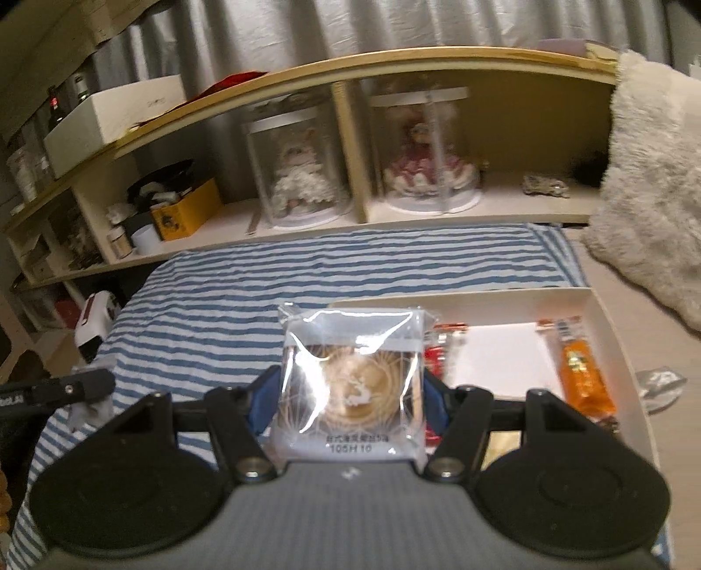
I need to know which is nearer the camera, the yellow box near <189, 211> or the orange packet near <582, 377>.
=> orange packet
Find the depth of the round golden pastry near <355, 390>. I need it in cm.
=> 12.1
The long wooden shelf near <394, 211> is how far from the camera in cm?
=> 59.0
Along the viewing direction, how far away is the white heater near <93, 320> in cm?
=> 58.3
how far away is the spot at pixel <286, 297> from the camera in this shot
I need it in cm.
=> 46.0
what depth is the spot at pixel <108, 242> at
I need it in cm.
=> 70.4
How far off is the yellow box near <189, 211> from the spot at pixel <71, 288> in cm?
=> 63.7
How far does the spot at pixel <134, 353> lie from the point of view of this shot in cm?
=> 41.7
